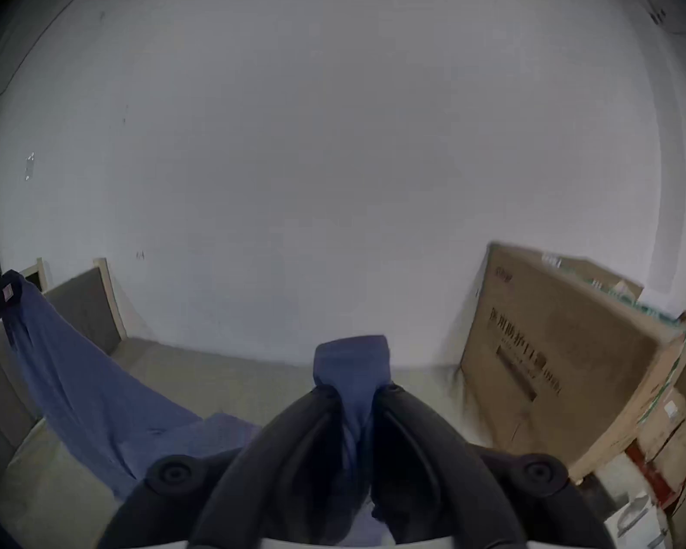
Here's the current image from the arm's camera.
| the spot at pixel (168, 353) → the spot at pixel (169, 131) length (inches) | 32.2 |
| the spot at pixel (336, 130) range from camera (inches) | 23.9 |
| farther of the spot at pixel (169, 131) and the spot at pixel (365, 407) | spot at pixel (169, 131) |
